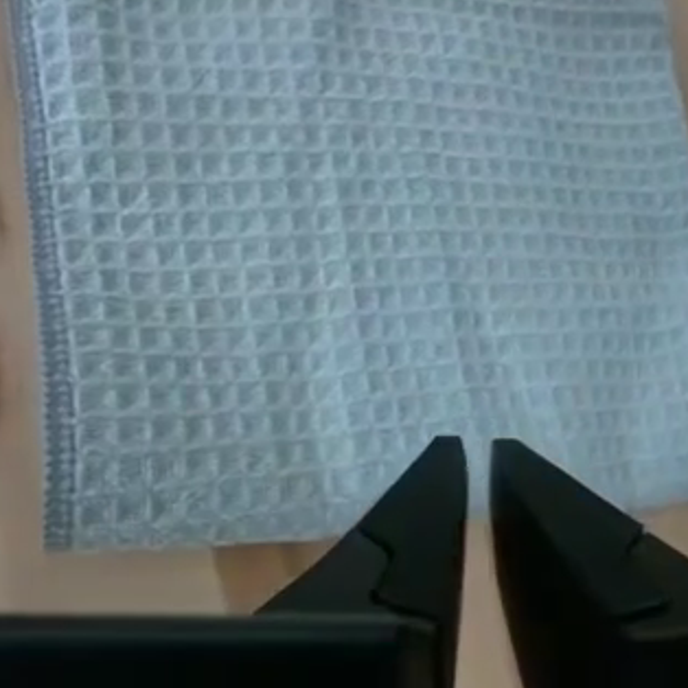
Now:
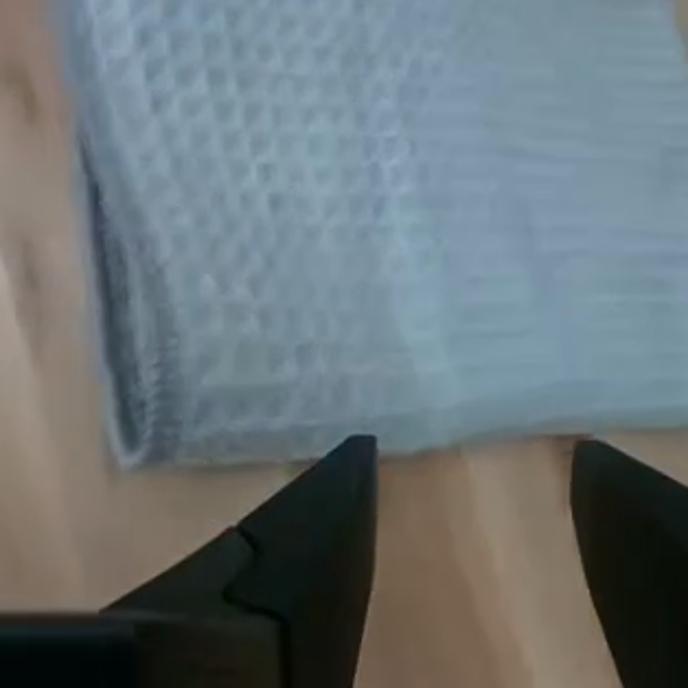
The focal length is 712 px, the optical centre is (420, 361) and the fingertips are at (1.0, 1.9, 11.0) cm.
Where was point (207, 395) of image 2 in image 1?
[91, 503]
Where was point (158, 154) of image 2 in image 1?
[93, 272]
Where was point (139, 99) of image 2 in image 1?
[82, 221]
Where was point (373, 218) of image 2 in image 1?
[301, 314]
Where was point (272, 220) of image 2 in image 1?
[197, 325]
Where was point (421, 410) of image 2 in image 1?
[317, 503]
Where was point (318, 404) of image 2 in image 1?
[205, 503]
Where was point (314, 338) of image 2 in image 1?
[210, 442]
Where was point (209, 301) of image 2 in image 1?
[107, 417]
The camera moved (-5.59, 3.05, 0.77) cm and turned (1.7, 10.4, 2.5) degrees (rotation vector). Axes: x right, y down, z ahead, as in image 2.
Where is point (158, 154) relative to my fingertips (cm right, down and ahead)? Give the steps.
Same point in image 1: (93, 272)
Lens distortion: small
Without the rotation = (93, 272) rotated by (-1.7, -10.4, -2.5) degrees = (-82, 304)
Parallax in x = -82 - 158 = -240 px
Pixels from centre = -82 - 420 = -502 px
Depth = (focal length × move right - pixels from centre × move ahead) / parallax = (712 × (-5.59) - (-502) × 0.77) / (-240) = (-3980.08 - (-386.54)) / (-240) = -3593.54 / (-240) = 15.0 cm
Right of the camera = (x - centre x) × depth / focal length = (158 - 420) × 15.0 / 712 = -5.5 cm
Down from the camera = (y - centre y) × depth / focal length = (154 - 361) × 15.0 / 712 = -4.4 cm
From the fingertips = (right, down, depth) - fingertips = (-5.5, -4.4, 15.0) - (1.0, 1.9, 11.0) = (-6.5, -6.3, 4.0) cm
Would the fingertips close on that exact spot? no
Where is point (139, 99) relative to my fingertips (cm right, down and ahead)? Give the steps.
Same point in image 1: (82, 221)
Lens distortion: small
Without the rotation = (82, 221) rotated by (-1.7, -10.4, -2.5) degrees = (-97, 248)
Parallax in x = -97 - 139 = -236 px
Pixels from centre = -97 - 420 = -517 px
Depth = (focal length × move right - pixels from centre × move ahead) / parallax = (712 × (-5.59) - (-517) × 0.77) / (-236) = (-3980.08 - (-398.09)) / (-236) = -3581.99 / (-236) = 15.2 cm
Right of the camera = (x - centre x) × depth / focal length = (139 - 420) × 15.2 / 712 = -6.0 cm
Down from the camera = (y - centre y) × depth / focal length = (99 - 361) × 15.2 / 712 = -5.6 cm
From the fingertips = (right, down, depth) - fingertips = (-6.0, -5.6, 15.2) - (1.0, 1.9, 11.0) = (-7.0, -7.5, 4.2) cm
Would the fingertips close on that exact spot? no
